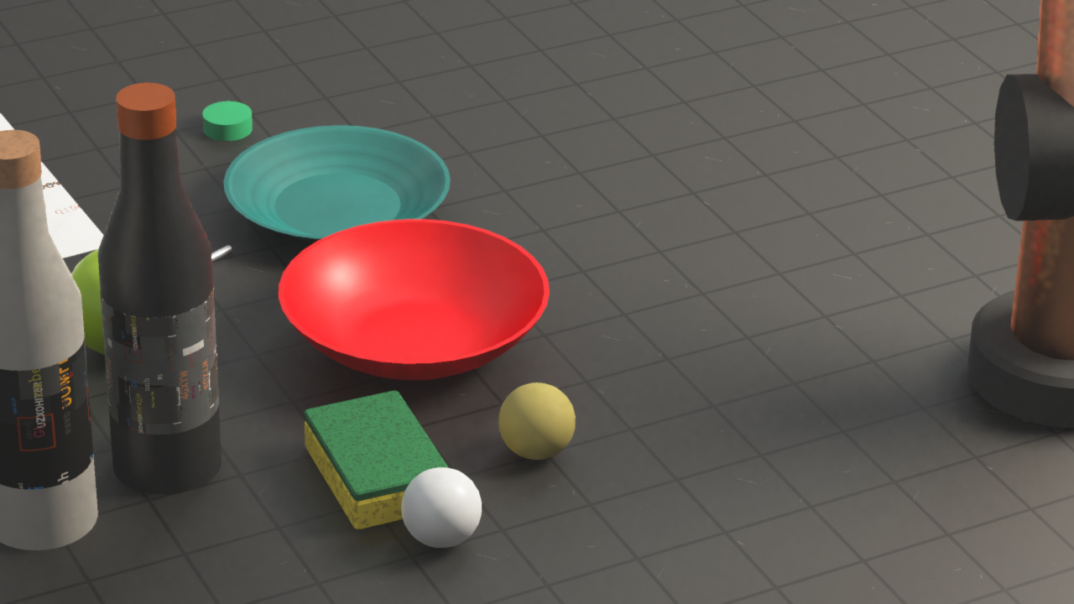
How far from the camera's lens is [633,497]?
5.509ft

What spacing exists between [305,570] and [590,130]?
1.656ft

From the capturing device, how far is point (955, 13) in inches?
85.72

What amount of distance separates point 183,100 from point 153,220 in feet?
1.538

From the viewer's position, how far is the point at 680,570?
1624 millimetres

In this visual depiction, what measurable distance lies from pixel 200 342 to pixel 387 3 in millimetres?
593

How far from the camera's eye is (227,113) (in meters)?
2.011

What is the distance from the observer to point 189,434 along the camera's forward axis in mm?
1659

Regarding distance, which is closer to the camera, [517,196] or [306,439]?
[306,439]

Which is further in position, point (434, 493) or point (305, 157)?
point (305, 157)

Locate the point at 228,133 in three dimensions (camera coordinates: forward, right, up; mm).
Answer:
(2002, -202, 110)

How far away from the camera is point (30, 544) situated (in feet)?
5.343

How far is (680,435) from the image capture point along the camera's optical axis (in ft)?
5.676

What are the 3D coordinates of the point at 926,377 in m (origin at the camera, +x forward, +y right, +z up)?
(1.784, 0.227, -0.044)

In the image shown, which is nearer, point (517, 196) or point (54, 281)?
point (54, 281)

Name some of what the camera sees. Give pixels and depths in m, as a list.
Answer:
- ball [537,421]: 1.681 m
- sponge [369,454]: 1.665 m

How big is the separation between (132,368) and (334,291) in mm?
219

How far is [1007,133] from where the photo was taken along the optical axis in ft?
5.588
